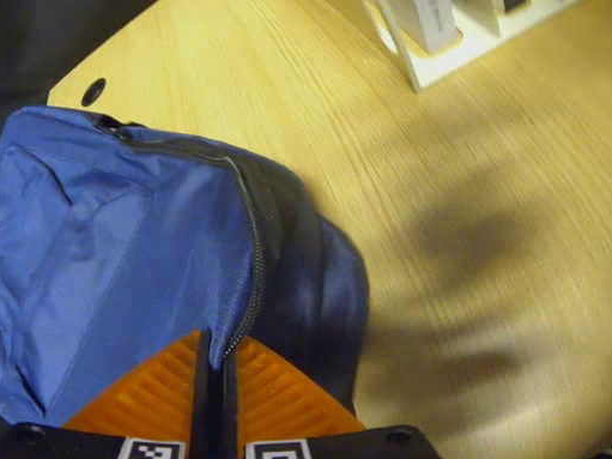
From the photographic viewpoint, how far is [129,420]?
8.0 centimetres

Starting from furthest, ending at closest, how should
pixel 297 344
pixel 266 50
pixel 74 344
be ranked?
1. pixel 266 50
2. pixel 74 344
3. pixel 297 344

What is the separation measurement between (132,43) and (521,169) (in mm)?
565

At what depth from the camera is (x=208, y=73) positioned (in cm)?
38.0

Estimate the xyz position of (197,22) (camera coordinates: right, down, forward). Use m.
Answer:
(-0.132, -0.313, 0.427)

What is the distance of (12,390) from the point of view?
223 millimetres

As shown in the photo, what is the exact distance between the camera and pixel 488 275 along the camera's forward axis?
216 millimetres

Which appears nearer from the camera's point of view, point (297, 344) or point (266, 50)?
point (297, 344)

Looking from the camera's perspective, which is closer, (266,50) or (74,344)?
(74,344)

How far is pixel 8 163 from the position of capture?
295 mm

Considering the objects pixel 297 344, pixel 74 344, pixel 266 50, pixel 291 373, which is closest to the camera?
pixel 291 373

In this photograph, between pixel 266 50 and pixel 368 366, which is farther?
pixel 266 50

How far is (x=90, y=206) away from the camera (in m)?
0.266

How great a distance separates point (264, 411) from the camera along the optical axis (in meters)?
0.094

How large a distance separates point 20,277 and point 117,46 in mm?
471

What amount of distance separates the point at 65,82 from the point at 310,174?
1.923 ft

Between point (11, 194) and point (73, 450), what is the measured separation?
13.48 inches

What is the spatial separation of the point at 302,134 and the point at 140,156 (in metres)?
0.129

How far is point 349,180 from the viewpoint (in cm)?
27.2

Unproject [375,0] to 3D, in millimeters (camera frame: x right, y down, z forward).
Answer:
(48, -140, 177)

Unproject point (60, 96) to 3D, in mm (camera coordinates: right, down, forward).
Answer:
(-436, -272, 550)

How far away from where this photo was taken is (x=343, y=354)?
20.2 cm
